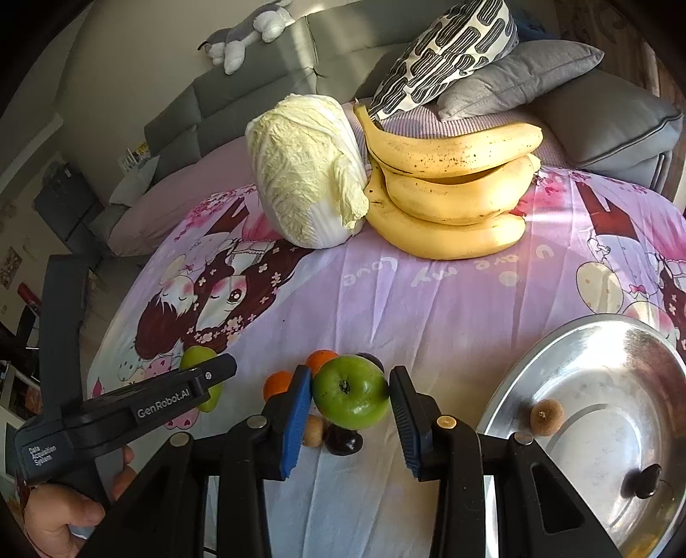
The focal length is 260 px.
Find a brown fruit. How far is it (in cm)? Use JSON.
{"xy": [546, 419], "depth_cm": 12.1}
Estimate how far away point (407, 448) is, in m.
0.08
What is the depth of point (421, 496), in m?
0.14
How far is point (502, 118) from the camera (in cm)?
35.9
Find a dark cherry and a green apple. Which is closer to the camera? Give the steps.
Dark cherry: at (339, 440), depth ≈ 16.4 cm
Green apple: at (348, 388), depth ≈ 10.6 cm
Comparison: 10.6 < 16.4
Answer: green apple
